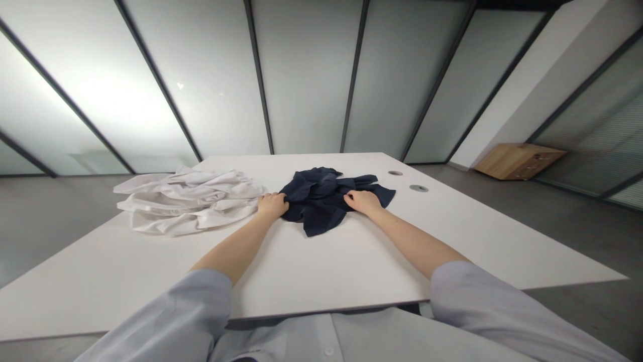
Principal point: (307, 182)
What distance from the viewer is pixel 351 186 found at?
0.594 meters

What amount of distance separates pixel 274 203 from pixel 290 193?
0.387 ft

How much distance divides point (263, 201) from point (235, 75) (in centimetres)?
193.8

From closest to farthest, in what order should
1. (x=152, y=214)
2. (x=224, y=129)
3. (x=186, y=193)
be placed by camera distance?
(x=186, y=193), (x=152, y=214), (x=224, y=129)

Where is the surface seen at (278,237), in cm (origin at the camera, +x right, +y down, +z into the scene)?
(-7.6, 19.2, 40.8)

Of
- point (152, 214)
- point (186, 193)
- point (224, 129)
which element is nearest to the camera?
point (186, 193)

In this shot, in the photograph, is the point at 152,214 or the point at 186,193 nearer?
the point at 186,193

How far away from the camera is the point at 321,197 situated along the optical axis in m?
0.546

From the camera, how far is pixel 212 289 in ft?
0.775

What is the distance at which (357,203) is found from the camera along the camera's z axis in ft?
1.552

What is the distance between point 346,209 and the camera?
49.9 centimetres

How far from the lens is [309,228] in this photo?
419mm

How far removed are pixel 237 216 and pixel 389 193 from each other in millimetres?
545

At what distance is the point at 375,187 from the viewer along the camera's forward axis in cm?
64.1

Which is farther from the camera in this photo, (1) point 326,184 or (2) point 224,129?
(2) point 224,129

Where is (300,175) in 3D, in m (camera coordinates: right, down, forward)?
(-0.035, -0.039, 0.705)

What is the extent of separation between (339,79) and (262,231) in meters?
2.143

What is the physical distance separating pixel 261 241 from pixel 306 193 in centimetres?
24.4

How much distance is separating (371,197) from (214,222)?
1.530ft

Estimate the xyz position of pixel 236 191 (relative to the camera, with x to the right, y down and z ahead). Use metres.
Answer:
(-0.231, 0.041, 0.506)

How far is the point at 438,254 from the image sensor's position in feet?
0.987

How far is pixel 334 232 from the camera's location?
424 millimetres

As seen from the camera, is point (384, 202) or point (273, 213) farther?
point (384, 202)
